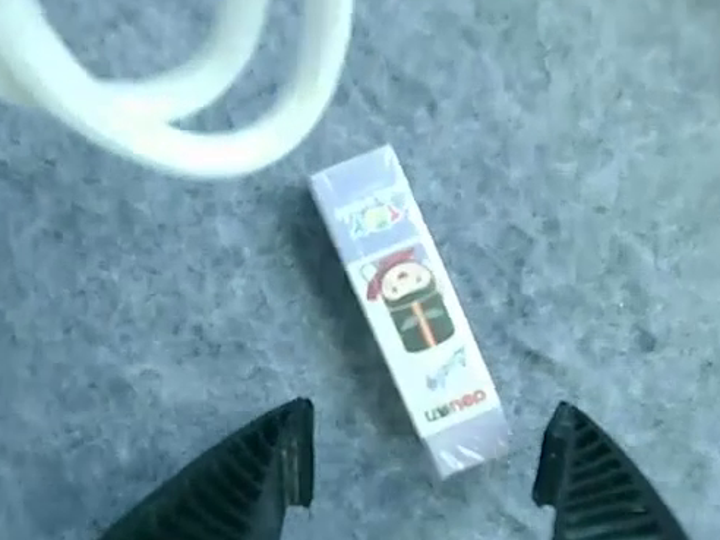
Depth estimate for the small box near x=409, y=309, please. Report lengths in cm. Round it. 12
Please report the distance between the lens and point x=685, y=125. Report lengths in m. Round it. 0.14
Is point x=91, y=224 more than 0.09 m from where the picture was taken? Yes
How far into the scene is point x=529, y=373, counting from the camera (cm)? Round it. 14
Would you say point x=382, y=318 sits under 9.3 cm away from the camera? No
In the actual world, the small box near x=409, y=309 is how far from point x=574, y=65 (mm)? 61
